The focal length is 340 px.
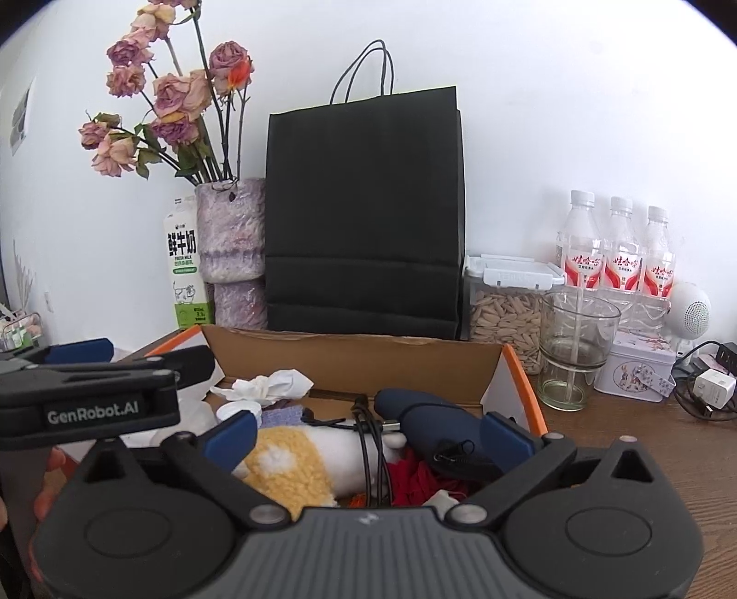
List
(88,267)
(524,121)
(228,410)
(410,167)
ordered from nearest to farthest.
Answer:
(228,410)
(410,167)
(524,121)
(88,267)

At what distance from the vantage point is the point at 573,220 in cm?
36.7

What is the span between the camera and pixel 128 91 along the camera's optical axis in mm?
330

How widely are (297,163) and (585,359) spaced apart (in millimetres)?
400

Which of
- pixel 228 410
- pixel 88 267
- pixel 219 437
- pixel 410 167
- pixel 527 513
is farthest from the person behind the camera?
pixel 88 267

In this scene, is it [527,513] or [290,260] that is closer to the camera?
[527,513]

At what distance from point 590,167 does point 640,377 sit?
288mm

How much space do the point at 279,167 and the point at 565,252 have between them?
0.384 metres

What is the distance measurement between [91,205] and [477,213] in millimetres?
1022

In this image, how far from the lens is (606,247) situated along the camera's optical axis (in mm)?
359

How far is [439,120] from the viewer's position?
308 mm

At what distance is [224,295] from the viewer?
0.490 m

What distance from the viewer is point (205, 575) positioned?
3.7cm

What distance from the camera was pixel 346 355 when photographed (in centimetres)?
33.2

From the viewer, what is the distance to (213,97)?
327mm

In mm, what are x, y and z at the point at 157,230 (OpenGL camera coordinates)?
(-481, 231, -641)

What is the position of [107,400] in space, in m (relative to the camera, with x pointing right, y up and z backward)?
(-0.090, -0.023, -0.090)

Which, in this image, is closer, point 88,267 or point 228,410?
point 228,410

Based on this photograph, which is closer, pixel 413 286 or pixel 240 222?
pixel 413 286

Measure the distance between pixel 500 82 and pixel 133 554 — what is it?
55.2cm

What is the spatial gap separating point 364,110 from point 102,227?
32.68 inches

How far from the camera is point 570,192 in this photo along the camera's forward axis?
388 mm

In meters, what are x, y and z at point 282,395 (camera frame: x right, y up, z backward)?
(-0.084, -0.059, -0.315)
